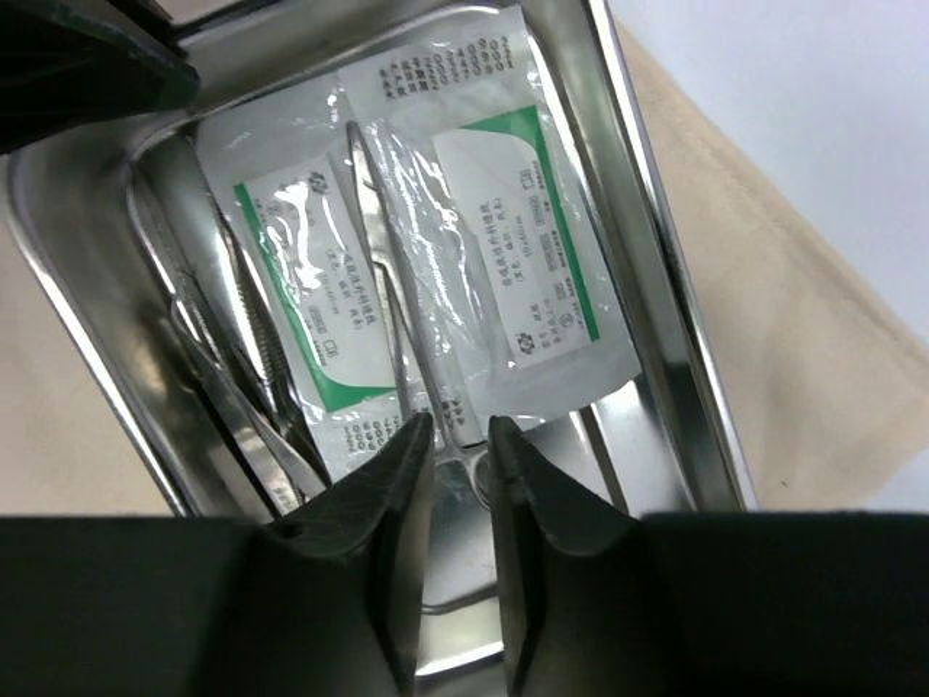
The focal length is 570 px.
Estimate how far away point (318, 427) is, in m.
0.20
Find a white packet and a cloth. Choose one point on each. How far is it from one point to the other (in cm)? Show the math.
White packet: pixel (501, 243), depth ≈ 18.7 cm
Cloth: pixel (823, 371), depth ≈ 20.5 cm
Offset in the image plane ≈ 12.5 cm
Depth offset = 20.5 − 18.7 = 1.8 cm
Straight-line distance = √(offset in the image plane² + depth offset²) = √(12.5² + 1.8²) = 12.6 cm
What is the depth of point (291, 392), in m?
0.19
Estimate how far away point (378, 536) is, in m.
0.08
